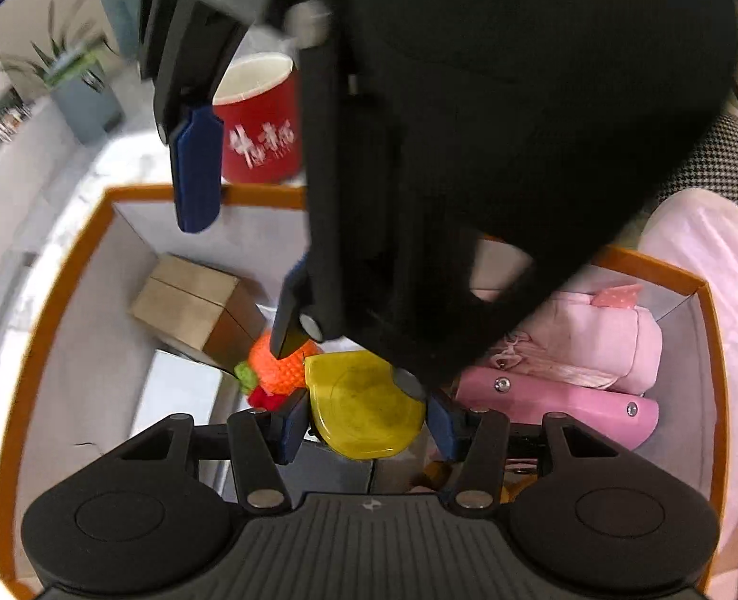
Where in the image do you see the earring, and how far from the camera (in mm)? no earring in this image
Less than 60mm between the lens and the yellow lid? no
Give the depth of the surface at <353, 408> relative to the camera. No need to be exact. 123mm
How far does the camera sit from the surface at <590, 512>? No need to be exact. 45mm
